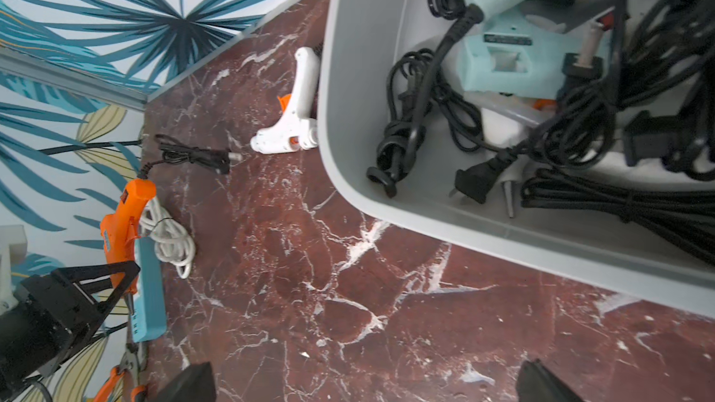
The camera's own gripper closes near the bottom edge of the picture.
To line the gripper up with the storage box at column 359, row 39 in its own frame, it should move 1 cm to the left and 8 cm up.
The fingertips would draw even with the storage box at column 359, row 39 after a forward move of 23 cm.
